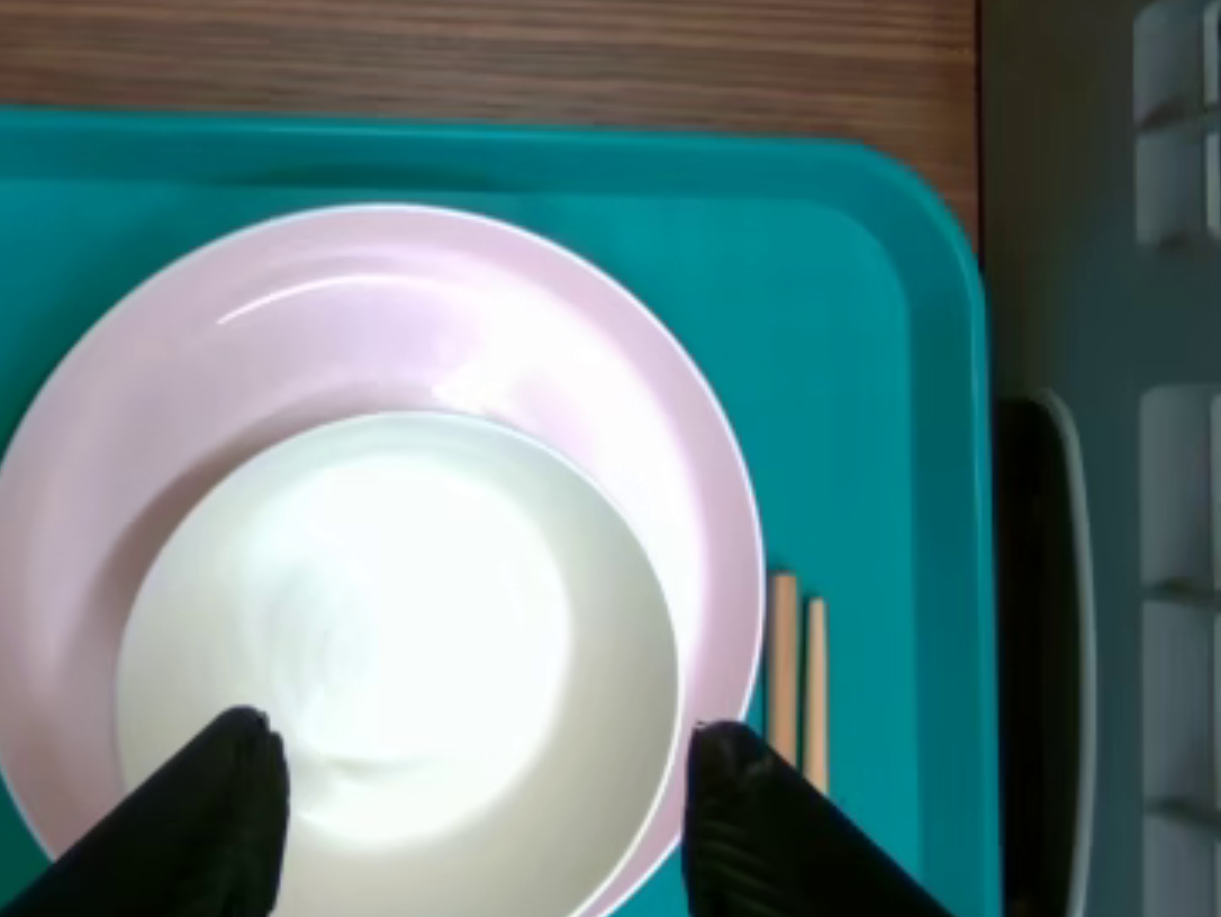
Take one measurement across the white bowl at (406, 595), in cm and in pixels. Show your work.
True size ≈ 13.4 cm
Edge pixels: (230, 479), (586, 907)
Apparent size = √((586 - 230)² + (907 - 479)²) = 557 px
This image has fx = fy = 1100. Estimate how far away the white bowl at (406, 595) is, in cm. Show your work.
Depth = focal length · true size / apparent size = 1100 · 13.4 / 557 = 26.5 cm
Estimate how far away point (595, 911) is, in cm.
26.2
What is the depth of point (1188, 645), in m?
0.261
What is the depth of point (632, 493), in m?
0.284
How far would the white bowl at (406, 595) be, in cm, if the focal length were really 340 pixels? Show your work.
Depth = focal length · true size / apparent size = 340 · 13.4 / 557 = 8.2 cm
